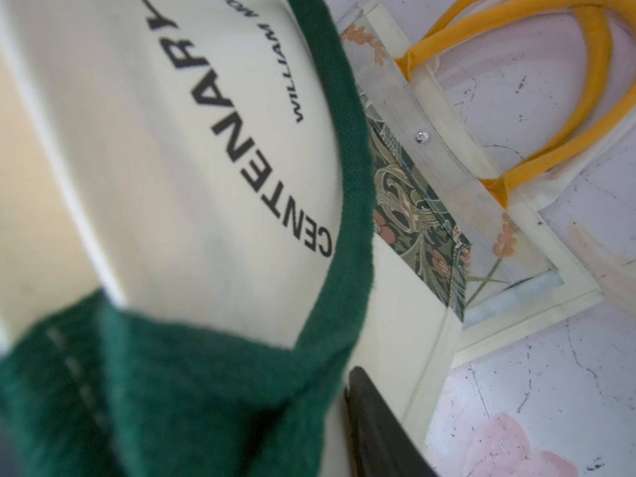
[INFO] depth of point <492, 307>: 9.5 inches.
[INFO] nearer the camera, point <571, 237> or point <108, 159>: Point <108, 159>.
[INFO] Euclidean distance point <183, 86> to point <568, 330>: 13.1 inches.
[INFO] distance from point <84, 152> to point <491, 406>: 12.9 inches.
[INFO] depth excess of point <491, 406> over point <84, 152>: 8.4 inches.
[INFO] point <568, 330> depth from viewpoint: 10.0 inches.
